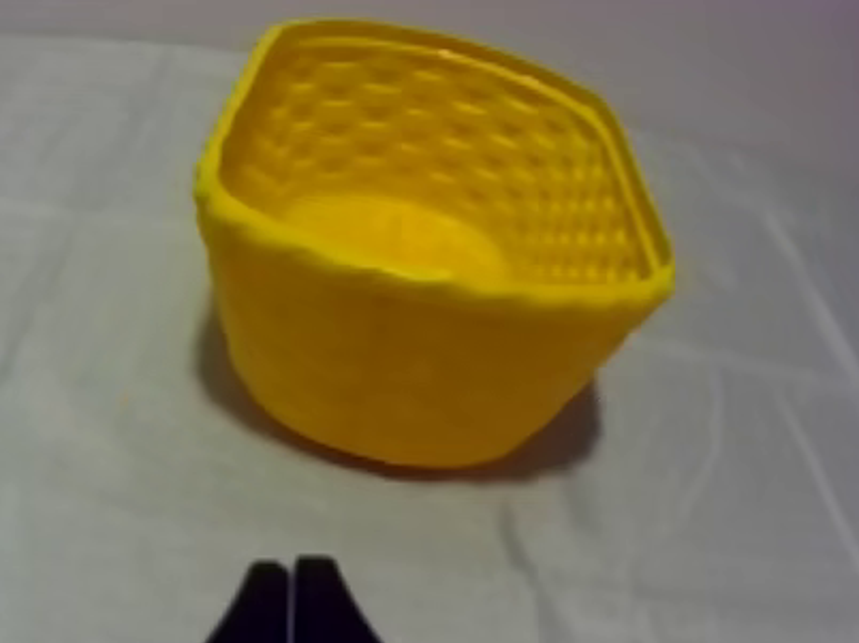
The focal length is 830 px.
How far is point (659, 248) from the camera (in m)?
0.30
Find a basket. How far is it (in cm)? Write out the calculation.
Location: (411, 321)
Endpoints: (200, 167), (627, 331)
Apparent size = √((627 - 200)² + (331 - 167)²) = 457 px
True size ≈ 16.1 cm
Depth = focal length · true size / apparent size = 830 · 16.1 / 457 = 29.2 cm
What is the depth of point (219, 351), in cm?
37.2
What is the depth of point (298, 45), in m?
0.39
